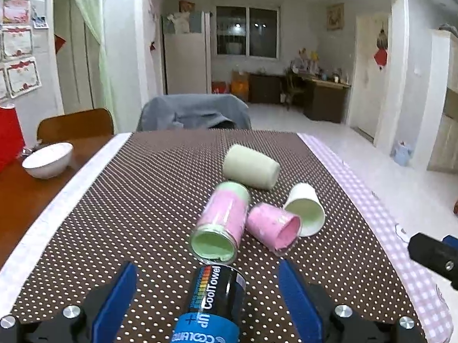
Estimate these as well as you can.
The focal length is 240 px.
1. A list of the two items meant to run from right to left was accidentally written left to right. Which item heads that mistaken list, the blue-and-black CoolTowel cup @ (204, 338) or the white paper cup @ (304, 203)?
the blue-and-black CoolTowel cup
2. If the two were slid sideways, each keeping its distance from the camera, until they overlapped in the picture, which of the small pink cup @ (271, 224) or the blue-and-black CoolTowel cup @ (204, 338) would be on top?
the blue-and-black CoolTowel cup
3. From the camera's view, does putting your hand on the right side of the white paper cup @ (304, 203) and pushing move the white paper cup @ (304, 203) toward the blue-and-black CoolTowel cup @ (204, 338)?
yes
